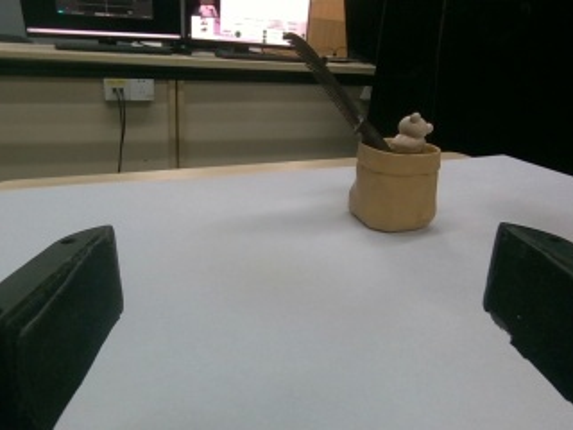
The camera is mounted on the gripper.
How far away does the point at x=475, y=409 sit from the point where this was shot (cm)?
20.6 centimetres.

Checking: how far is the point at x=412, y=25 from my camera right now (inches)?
54.7 inches.

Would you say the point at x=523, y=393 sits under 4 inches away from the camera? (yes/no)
No.

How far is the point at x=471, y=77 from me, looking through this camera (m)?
1.280 metres.

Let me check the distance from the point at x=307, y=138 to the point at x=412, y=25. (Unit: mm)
606 millimetres.

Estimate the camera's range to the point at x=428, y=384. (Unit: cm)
21.8 centimetres.

